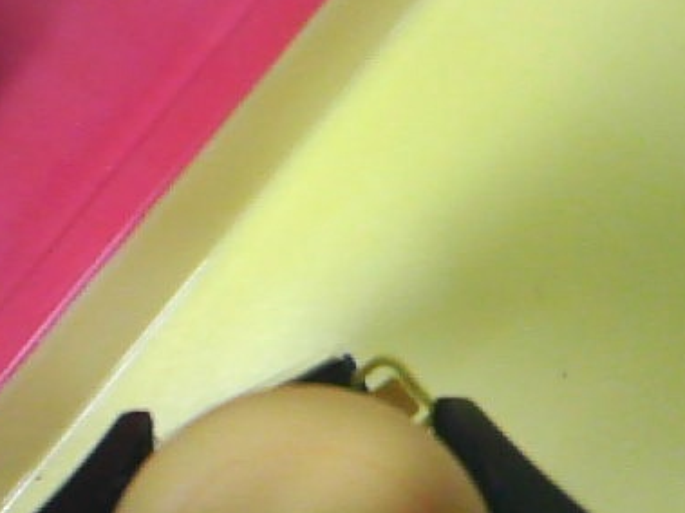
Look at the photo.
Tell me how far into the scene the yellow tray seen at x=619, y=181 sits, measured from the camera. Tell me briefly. Roughly 229 mm from the viewpoint.
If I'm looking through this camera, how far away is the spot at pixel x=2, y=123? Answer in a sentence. Its depth is about 257 mm.
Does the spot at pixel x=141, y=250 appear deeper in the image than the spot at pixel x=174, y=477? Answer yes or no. yes
